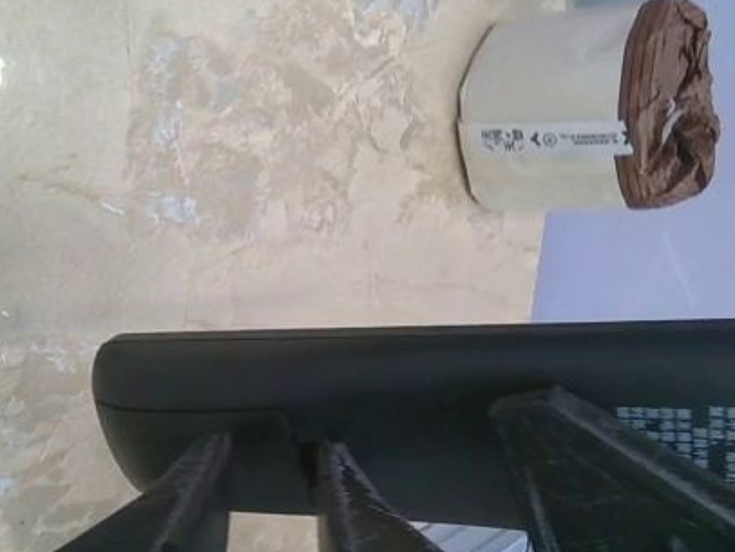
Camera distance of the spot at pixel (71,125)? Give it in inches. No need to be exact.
10 in

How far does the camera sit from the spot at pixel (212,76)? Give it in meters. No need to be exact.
0.30 m

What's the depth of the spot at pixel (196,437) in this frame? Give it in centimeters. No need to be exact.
16 cm

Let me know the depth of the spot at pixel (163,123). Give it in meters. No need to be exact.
0.28 m

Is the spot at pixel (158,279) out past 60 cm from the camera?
No

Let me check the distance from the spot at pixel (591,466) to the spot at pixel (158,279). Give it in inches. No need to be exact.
8 in

